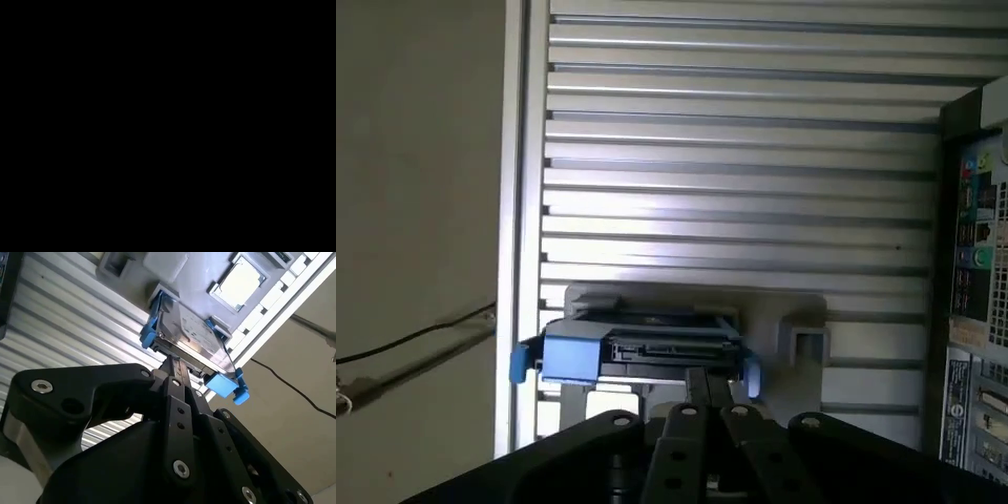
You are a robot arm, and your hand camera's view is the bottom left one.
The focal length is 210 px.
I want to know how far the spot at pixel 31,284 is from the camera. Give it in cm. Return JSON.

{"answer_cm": 30.1}

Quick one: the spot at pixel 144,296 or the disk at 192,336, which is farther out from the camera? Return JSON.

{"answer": "spot at pixel 144,296"}

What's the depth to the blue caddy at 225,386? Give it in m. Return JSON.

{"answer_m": 0.199}

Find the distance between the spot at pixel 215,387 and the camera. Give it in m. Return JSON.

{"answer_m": 0.202}

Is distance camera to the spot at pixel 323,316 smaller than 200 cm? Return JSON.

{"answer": true}

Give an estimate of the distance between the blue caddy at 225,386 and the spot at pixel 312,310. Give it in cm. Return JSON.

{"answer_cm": 118.8}

